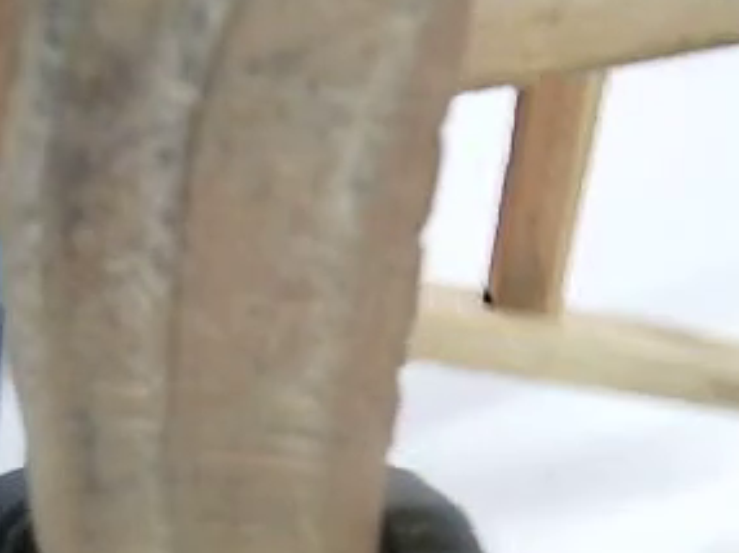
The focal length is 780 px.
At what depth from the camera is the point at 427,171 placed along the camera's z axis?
0.214 ft

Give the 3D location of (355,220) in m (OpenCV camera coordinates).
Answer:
(-0.001, -0.004, 0.063)

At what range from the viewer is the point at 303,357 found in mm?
62

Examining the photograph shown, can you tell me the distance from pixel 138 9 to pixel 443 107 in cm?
2.4

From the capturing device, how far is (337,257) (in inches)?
2.47

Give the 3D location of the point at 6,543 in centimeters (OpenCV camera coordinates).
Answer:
(-3.2, 2.3, 6.2)

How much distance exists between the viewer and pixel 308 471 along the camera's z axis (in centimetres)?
6.4

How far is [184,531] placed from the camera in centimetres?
6.2

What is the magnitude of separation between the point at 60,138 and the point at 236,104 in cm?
1.4

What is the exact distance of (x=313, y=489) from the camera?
0.210 feet

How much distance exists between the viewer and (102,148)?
2.35 inches

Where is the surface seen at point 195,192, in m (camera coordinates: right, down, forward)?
(-0.013, -0.007, 0.061)

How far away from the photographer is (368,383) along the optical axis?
64 millimetres

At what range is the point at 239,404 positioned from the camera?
62 mm
